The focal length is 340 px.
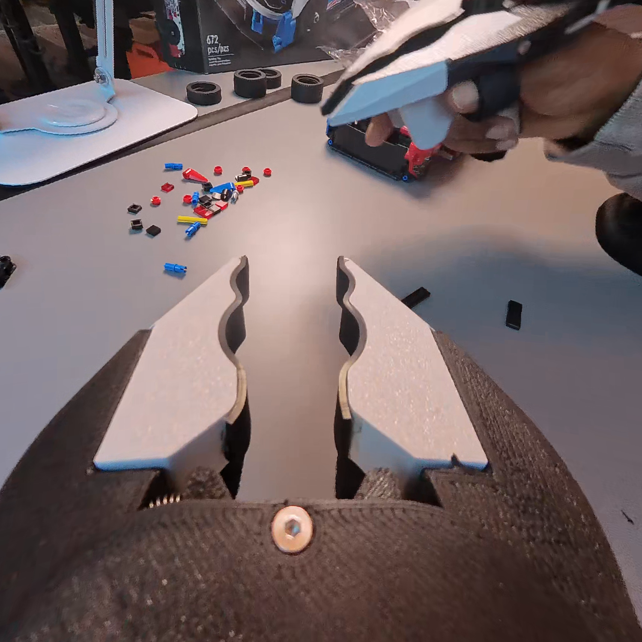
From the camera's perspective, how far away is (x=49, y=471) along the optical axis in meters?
0.059

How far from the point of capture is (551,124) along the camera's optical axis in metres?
0.232

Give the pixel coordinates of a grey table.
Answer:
(328, 393)

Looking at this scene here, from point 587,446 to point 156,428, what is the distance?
21.9 cm

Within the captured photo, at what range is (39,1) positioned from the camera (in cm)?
224.5

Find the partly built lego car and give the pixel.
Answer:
(381,153)

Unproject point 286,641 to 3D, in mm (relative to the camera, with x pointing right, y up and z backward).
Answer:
(-4, -37, -43)

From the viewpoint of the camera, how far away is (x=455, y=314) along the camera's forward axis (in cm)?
24.3

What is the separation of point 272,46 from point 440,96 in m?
0.433

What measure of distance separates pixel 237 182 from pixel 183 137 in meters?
0.110

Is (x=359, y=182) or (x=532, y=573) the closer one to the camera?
(x=532, y=573)

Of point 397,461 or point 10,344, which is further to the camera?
point 10,344

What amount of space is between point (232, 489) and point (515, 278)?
24.6 cm

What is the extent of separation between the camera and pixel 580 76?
202 mm

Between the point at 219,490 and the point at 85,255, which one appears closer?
the point at 219,490

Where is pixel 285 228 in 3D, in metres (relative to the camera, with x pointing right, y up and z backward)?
(-0.030, 0.077, -0.275)

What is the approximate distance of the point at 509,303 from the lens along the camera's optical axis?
0.827 feet

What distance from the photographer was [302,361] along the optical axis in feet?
0.668

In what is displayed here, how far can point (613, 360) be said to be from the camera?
23.7cm
